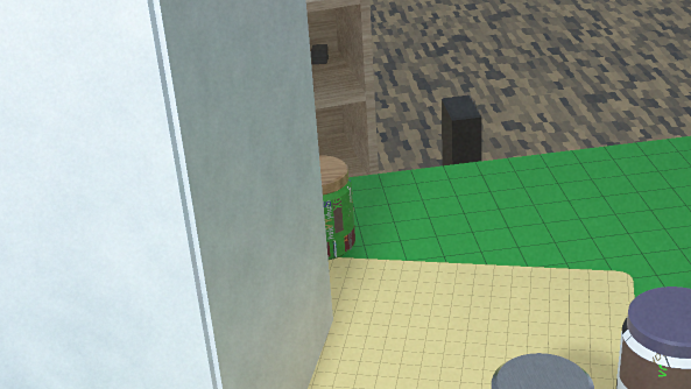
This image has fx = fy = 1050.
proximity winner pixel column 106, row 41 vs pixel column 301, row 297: pixel column 106, row 41
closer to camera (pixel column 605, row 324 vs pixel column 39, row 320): pixel column 39, row 320
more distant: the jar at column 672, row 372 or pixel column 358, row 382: pixel column 358, row 382
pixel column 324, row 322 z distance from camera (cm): 99.2
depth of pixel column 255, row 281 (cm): 77.0
